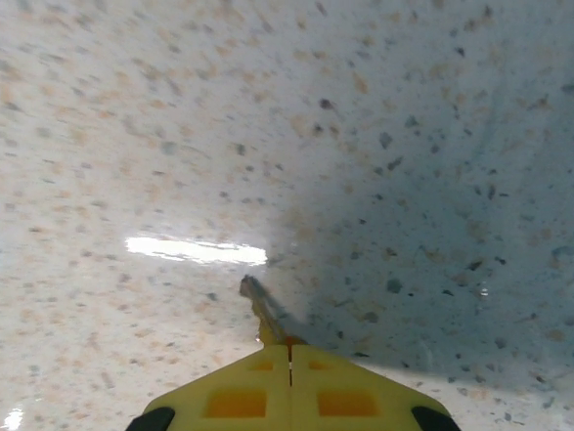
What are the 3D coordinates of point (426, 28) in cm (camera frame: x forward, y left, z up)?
(7.2, -2.6, 3.5)

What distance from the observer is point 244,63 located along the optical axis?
8.0 centimetres

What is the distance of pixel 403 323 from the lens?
92mm

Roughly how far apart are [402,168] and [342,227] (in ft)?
0.060

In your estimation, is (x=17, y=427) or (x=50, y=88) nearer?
(x=50, y=88)

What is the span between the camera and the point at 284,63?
7.9 centimetres

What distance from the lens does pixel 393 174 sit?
0.081 meters

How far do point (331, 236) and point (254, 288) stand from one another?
0.025 metres

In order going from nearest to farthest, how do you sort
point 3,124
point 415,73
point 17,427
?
point 415,73 → point 3,124 → point 17,427

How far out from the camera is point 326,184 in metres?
0.085

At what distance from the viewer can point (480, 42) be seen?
0.231ft

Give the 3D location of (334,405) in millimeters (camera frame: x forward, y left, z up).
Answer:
(73, -9, -37)

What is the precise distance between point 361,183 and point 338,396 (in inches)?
1.71

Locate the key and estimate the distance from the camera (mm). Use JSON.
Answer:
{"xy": [257, 305], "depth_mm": 99}

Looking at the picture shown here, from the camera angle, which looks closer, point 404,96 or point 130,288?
point 404,96

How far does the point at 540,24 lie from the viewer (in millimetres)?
68

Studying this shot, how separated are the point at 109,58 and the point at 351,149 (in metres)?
0.058

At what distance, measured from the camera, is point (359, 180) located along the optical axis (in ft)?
0.273
